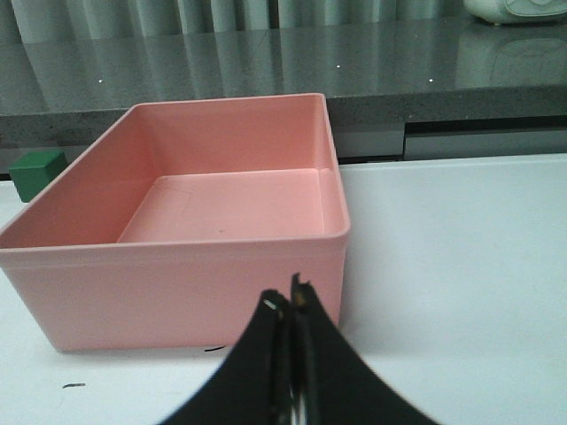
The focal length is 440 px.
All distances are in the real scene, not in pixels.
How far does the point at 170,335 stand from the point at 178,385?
36 millimetres

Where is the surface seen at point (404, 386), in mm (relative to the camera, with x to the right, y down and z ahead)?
(81, 122, 290)

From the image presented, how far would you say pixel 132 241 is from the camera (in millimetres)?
458

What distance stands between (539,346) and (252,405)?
0.32m

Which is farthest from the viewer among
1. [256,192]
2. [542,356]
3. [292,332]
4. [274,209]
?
[256,192]

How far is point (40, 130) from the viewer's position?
0.59 metres

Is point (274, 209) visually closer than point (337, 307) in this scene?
No

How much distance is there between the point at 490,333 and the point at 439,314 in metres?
0.04

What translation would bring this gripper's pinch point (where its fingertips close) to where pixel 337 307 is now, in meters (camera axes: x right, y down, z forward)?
(0.038, 0.043, 0.194)

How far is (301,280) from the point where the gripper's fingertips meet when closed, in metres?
0.17

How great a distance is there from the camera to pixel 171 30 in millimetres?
1158

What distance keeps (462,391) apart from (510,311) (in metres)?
0.09

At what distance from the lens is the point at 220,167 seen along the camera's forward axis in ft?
1.92

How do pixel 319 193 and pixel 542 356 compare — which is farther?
pixel 319 193

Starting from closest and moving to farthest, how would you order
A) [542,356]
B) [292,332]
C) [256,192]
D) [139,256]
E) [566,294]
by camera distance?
[292,332] < [139,256] < [542,356] < [566,294] < [256,192]

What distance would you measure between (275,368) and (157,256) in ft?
0.71

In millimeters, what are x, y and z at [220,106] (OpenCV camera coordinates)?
(-76, -119, 545)

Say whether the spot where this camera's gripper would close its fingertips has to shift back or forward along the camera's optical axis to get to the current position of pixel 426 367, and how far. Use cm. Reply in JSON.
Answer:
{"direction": "forward", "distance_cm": 18.6}

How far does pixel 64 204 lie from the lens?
372 mm

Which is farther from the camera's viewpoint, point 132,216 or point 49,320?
point 132,216

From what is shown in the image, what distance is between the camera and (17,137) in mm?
593

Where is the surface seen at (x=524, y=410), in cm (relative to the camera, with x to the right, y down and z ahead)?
(14.9, 12.8, 26.9)

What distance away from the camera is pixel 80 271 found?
28.8 cm

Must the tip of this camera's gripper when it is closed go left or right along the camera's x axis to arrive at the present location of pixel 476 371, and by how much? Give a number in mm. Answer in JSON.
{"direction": "right", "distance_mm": 129}

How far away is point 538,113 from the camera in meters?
0.55

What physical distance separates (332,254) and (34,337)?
0.834 ft

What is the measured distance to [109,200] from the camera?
0.45 m
